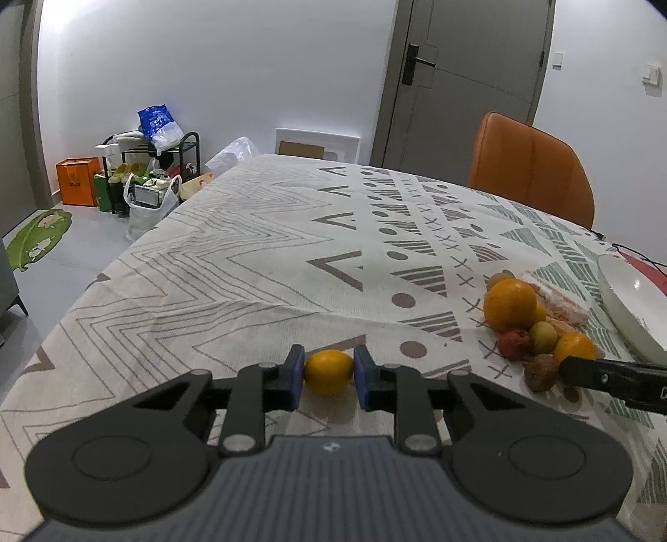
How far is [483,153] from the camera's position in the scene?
0.610 metres

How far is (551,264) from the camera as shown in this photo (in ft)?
1.009

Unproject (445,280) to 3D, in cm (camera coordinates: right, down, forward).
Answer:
(9.6, 0.2, 24.8)

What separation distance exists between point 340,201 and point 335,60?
54.74 inches

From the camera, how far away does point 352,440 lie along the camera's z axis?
0.199ft

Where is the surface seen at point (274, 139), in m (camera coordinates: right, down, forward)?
(-0.302, -0.757, 1.548)

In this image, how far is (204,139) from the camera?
1570mm

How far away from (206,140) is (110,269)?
1.674 m

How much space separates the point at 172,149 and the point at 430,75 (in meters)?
1.444

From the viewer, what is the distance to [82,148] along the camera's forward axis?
5.067 feet

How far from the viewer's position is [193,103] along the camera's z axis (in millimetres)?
1437

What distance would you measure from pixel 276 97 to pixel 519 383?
1.673 m

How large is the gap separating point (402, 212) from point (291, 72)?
143.1 cm

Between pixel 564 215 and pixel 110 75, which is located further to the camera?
pixel 110 75

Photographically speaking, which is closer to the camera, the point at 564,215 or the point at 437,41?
the point at 564,215

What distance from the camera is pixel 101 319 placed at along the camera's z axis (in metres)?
0.164

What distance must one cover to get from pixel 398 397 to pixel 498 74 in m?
1.831

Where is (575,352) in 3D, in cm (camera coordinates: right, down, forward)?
(17.2, 5.2, 16.3)

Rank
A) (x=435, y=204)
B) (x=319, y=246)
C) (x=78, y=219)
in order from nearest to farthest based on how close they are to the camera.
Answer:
(x=319, y=246) < (x=435, y=204) < (x=78, y=219)

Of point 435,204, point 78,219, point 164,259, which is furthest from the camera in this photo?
point 78,219

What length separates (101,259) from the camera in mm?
1329

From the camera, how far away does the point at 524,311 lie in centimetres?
19.1

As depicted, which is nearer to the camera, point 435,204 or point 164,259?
point 164,259
